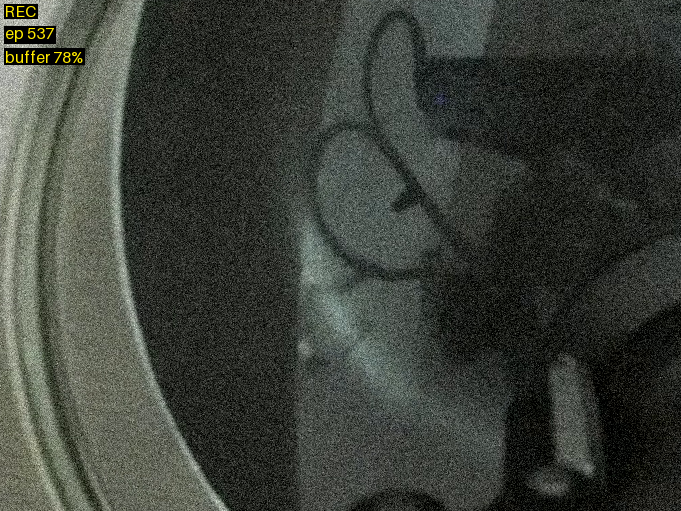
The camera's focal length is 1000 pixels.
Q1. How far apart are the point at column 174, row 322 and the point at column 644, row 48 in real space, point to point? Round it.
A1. That's roughly 4 in.

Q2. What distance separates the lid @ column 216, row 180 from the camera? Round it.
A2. Maybe 8 in.

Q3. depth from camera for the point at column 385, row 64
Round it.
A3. 8 in.

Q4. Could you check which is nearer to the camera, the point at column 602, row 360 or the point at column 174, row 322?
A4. The point at column 602, row 360 is in front.

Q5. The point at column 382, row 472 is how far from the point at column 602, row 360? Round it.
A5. Around 3 in, point to point.

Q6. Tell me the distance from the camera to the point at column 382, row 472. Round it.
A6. Roughly 8 in.

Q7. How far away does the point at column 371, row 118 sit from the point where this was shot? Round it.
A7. It's roughly 8 in from the lens.

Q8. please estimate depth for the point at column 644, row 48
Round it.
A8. The point at column 644, row 48 sits about 7 in away.

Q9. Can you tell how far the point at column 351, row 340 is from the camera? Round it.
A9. Looks like 8 in.

